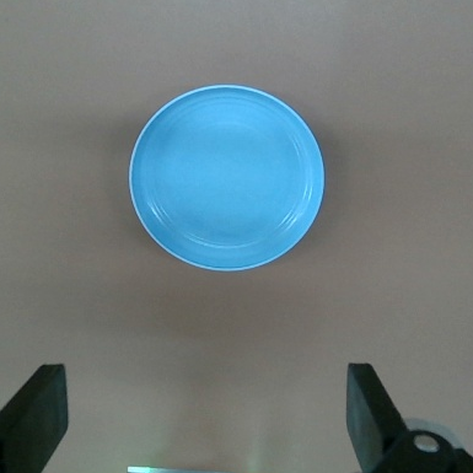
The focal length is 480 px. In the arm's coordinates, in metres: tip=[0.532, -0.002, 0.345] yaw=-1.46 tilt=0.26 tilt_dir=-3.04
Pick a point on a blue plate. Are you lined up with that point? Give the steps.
Blue plate: pixel (229, 175)
Spot straight below the gripper: (227, 138)
Error right in the image: about 0.001 m
Error up in the image: about -0.038 m
Image right, in the arm's axes = (cos(yaw), sin(yaw)) = (cos(-1.46), sin(-1.46)) = (0.111, -0.994)
Image up, in the arm's axes = (-sin(yaw), cos(yaw)) = (0.994, 0.111)
Move = error right * image right + error up * image up = 0.001 * (0.111, -0.994) + (-0.038) * (0.994, 0.111) = (-0.038, -0.005) m
New position = tip + move = (0.532, -0.002) + (-0.038, -0.005) = (0.494, -0.007) m
Length of the move = sqrt((-0.038)^2 + (-0.005)^2) = 0.038 m
Lined up (within 0.02 m)? 0.038 >= 0.02, so no
